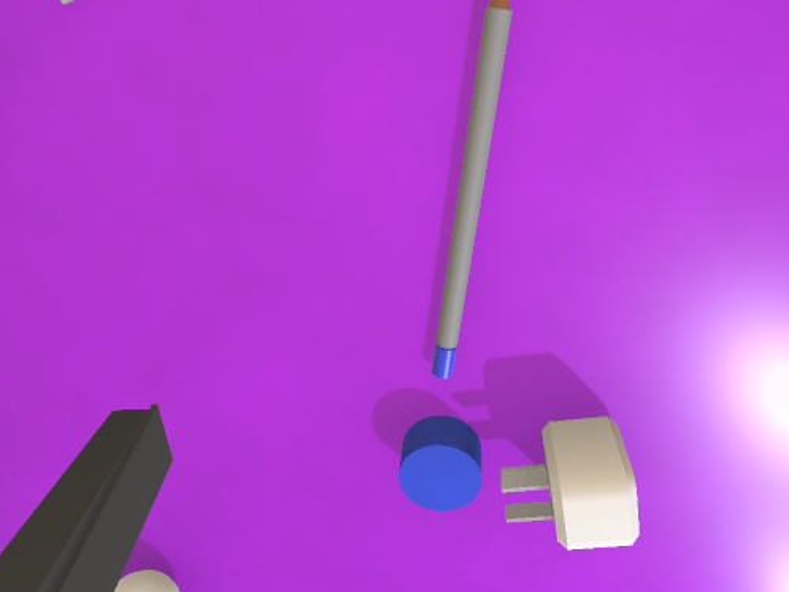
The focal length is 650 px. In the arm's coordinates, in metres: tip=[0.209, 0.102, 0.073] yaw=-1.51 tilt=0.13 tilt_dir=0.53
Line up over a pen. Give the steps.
Pen: pixel (472, 175)
Where the gripper would land: (483, 214)
Gap right in the image: about -0.004 m
Gap up in the image: about 0.015 m
Image right, in the arm's axes = (cos(yaw), sin(yaw)) = (cos(-1.51), sin(-1.51)) = (0.061, -0.998)
Image up, in the arm's axes = (-sin(yaw), cos(yaw)) = (0.998, 0.061)
Move = gap right * image right + gap up * image up = -0.004 * (0.061, -0.998) + 0.015 * (0.998, 0.061) = (0.015, 0.005) m
Goal = tip + move = (0.209, 0.102) + (0.015, 0.005) = (0.224, 0.107) m
Distance to move = sqrt(0.015^2 + 0.005^2) = 0.016 m
Already lined up (within 0.02 m)? 0.016 < 0.02, so yes
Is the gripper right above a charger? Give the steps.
Charger: pixel (580, 484)
Where the gripper would land: (483, 214)
Gap right in the image: about 0.030 m
Gap up in the image: about -0.074 m
Image right, in the arm's axes = (cos(yaw), sin(yaw)) = (cos(-1.51), sin(-1.51)) = (0.061, -0.998)
Image up, in the arm's axes = (-sin(yaw), cos(yaw)) = (0.998, 0.061)
Move = gap right * image right + gap up * image up = 0.030 * (0.061, -0.998) + (-0.074) * (0.998, 0.061) = (-0.072, -0.034) m
Goal = tip + move = (0.209, 0.102) + (-0.072, -0.034) = (0.137, 0.068) m
Distance to move = sqrt((-0.072)^2 + (-0.034)^2) = 0.080 m
Lined up (within 0.02 m)? 0.080 >= 0.02, so no
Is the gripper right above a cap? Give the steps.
Cap: pixel (440, 464)
Where the gripper would land: (483, 214)
Gap right in the image: about -0.013 m
Gap up in the image: about -0.083 m
Image right, in the arm's axes = (cos(yaw), sin(yaw)) = (cos(-1.51), sin(-1.51)) = (0.061, -0.998)
Image up, in the arm's axes = (-sin(yaw), cos(yaw)) = (0.998, 0.061)
Move = gap right * image right + gap up * image up = -0.013 * (0.061, -0.998) + (-0.083) * (0.998, 0.061) = (-0.084, 0.008) m
Goal = tip + move = (0.209, 0.102) + (-0.084, 0.008) = (0.125, 0.110) m
Distance to move = sqrt((-0.084)^2 + 0.008^2) = 0.084 m
Lined up (within 0.02 m)? 0.084 >= 0.02, so no
